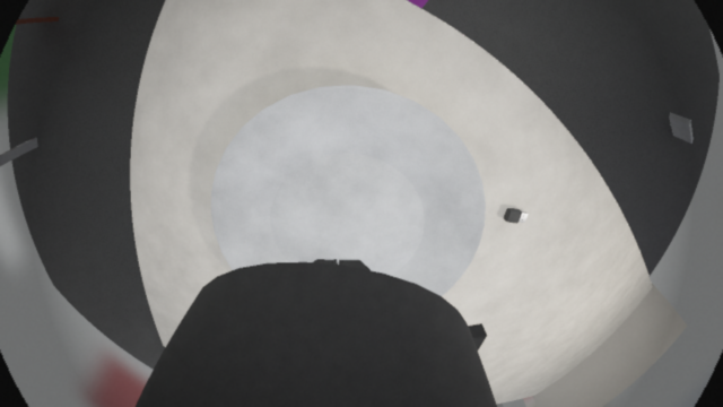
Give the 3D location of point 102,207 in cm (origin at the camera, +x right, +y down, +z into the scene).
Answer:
(-171.6, 2.6, 94.1)

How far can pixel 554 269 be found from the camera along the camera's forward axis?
28.5 cm

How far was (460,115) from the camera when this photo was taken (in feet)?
0.63

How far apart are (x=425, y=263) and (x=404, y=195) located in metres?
0.09

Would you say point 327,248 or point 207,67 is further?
point 327,248

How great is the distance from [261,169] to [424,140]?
0.460ft

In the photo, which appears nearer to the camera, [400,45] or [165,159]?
[400,45]

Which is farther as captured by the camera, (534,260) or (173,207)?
(534,260)

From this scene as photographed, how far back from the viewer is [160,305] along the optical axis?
31.6cm

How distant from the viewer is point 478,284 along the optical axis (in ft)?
0.93

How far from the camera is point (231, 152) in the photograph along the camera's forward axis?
179mm

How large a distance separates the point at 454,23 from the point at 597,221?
78.0cm

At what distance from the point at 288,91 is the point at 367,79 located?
66mm

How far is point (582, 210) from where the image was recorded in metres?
0.24

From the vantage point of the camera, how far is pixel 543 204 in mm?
233

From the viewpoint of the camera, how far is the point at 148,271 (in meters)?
0.28

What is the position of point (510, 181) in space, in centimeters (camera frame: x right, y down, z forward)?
(15.5, -2.3, 22.0)
